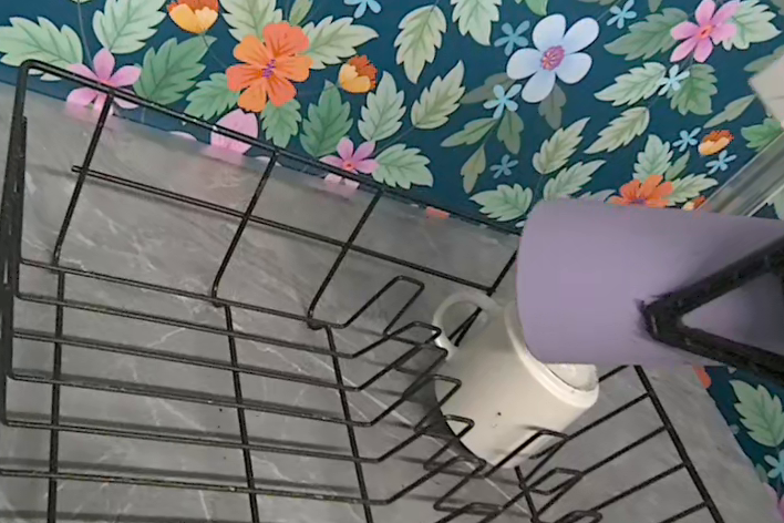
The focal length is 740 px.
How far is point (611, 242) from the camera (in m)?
0.375
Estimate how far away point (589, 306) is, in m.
0.375
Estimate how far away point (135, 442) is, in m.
0.421
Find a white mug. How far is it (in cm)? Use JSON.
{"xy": [519, 397], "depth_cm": 49.9}
